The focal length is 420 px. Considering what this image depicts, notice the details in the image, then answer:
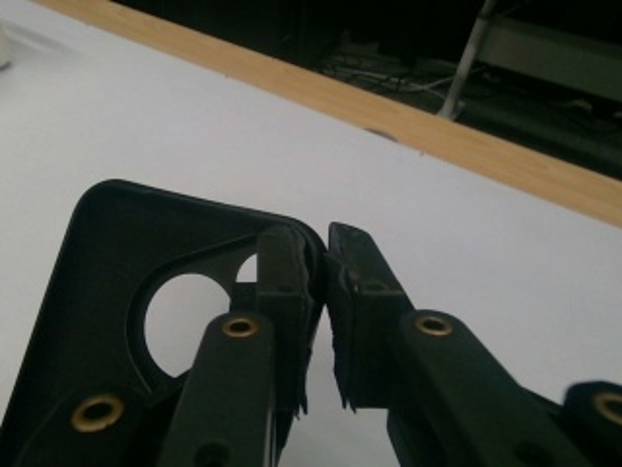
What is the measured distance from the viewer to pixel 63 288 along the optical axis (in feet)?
0.281

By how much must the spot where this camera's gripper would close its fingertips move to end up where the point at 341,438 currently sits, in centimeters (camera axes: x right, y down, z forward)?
(1.5, 8.4, 7.9)

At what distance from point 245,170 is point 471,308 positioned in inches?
7.03

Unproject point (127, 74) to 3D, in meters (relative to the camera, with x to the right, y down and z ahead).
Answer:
(-0.177, -0.153, 0.391)

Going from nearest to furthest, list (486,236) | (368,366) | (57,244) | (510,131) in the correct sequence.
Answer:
1. (368,366)
2. (57,244)
3. (486,236)
4. (510,131)

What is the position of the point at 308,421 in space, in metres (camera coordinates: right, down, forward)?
(-0.002, 0.086, 0.194)

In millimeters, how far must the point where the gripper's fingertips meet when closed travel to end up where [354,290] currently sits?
38

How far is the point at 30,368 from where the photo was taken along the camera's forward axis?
0.082m

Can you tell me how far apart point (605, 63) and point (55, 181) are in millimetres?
1580

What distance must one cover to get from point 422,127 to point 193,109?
215mm

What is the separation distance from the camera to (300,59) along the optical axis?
1.601m

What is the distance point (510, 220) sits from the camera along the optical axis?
1.007 feet

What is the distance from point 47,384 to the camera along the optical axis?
0.082 metres

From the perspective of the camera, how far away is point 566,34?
140.0 centimetres

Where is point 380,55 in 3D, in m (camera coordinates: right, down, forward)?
(0.321, -0.839, 2.022)

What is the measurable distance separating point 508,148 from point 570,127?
153.9cm

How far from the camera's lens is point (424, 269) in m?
0.267

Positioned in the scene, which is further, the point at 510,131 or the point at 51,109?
the point at 510,131

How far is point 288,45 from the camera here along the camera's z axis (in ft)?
5.157

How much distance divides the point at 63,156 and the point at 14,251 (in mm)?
93

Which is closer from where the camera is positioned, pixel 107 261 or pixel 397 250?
pixel 107 261

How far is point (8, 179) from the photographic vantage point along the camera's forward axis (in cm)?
27.8

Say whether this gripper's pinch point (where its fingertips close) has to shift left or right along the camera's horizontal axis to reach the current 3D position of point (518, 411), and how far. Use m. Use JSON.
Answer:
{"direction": "right", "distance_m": 0.026}

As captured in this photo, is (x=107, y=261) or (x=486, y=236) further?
(x=486, y=236)

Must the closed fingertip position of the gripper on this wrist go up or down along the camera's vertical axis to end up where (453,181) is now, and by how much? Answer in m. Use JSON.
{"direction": "up", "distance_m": 0.048}

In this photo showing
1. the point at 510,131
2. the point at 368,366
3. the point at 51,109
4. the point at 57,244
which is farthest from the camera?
the point at 510,131

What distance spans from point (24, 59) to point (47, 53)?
0.023 meters
